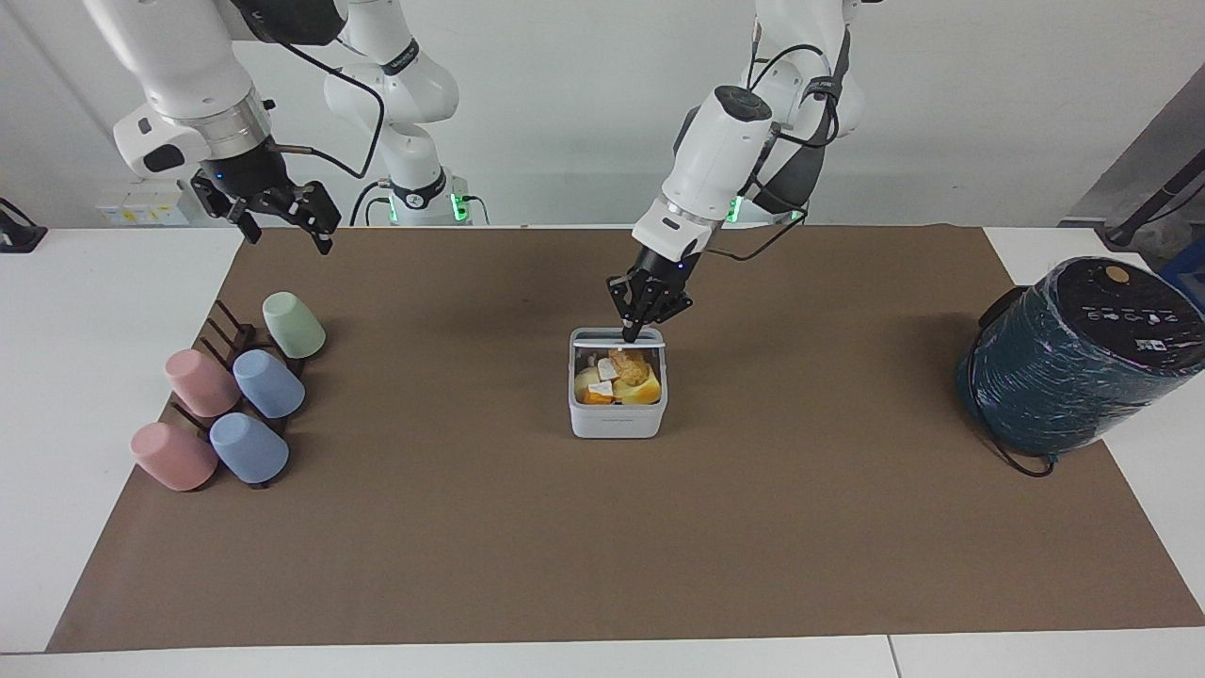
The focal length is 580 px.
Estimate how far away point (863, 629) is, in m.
0.791
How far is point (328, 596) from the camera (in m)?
0.806
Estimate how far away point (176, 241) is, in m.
1.193
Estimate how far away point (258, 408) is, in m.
0.906
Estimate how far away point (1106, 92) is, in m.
1.743
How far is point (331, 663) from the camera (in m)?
0.761
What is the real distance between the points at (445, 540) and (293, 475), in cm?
27.3
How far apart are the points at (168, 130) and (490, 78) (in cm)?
122.7
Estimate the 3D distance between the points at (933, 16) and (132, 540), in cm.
205.9
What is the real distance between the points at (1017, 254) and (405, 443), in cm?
128.5
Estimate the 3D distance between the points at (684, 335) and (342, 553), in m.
0.667
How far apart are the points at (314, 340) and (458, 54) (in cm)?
95.3
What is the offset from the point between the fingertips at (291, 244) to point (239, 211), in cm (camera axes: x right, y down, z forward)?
-2.3, -2.6, -6.6
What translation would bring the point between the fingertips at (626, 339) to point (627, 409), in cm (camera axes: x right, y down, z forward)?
0.3, 10.4, 2.8
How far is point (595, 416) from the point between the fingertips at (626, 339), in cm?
13.1
